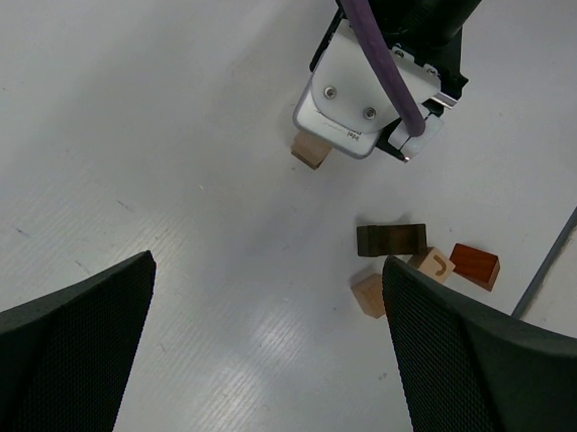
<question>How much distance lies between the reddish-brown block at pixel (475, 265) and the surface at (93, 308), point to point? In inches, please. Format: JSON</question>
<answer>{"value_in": 15.1}</answer>
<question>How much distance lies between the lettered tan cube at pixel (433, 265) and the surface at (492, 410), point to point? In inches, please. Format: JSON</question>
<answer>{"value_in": 12.8}</answer>
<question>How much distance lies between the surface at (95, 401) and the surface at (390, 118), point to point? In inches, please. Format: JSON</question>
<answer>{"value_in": 6.0}</answer>
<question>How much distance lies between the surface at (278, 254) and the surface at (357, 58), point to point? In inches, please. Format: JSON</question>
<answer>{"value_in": 9.4}</answer>
